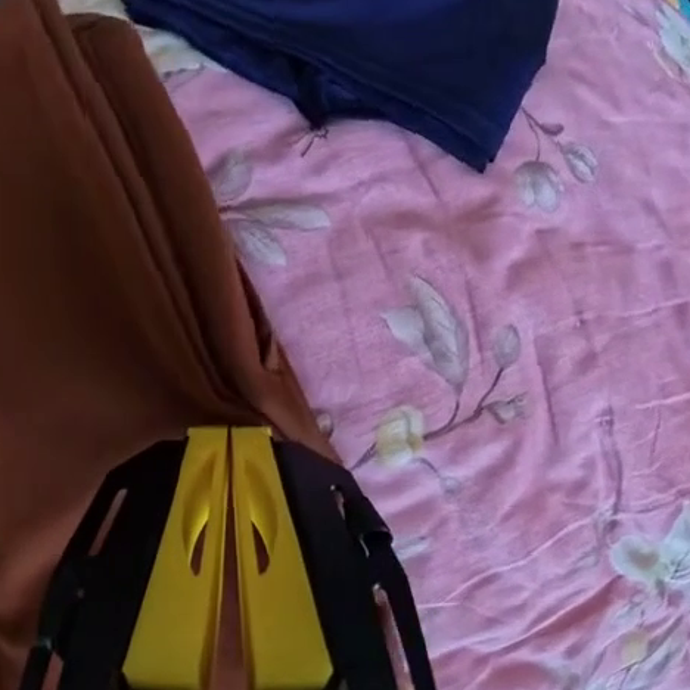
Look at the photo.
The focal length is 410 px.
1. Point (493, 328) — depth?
Close to 22.1 cm.
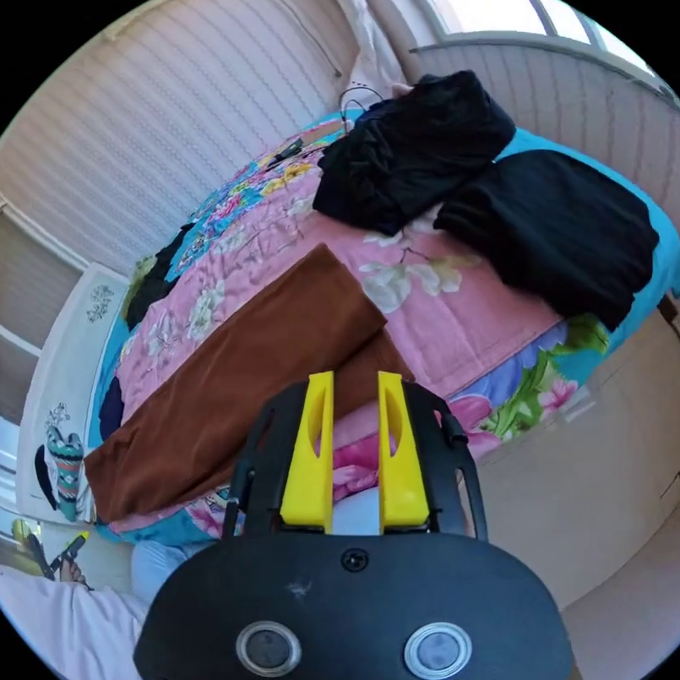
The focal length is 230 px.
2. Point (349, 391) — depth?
Close to 28.3 cm.
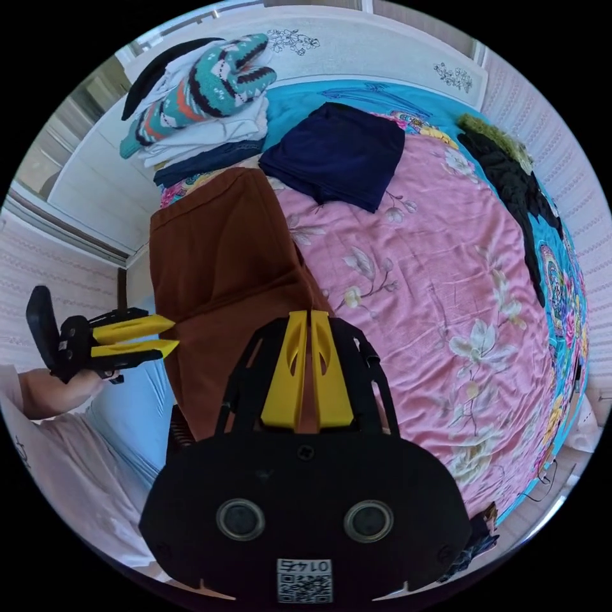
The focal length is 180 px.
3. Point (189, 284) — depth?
Close to 23.0 cm.
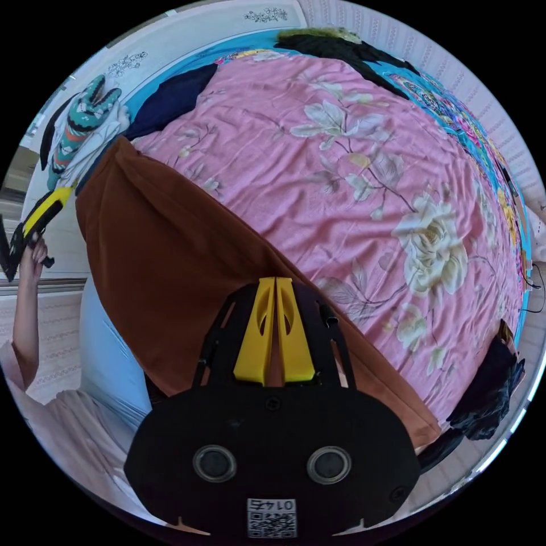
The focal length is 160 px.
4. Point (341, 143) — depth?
Close to 17.4 cm.
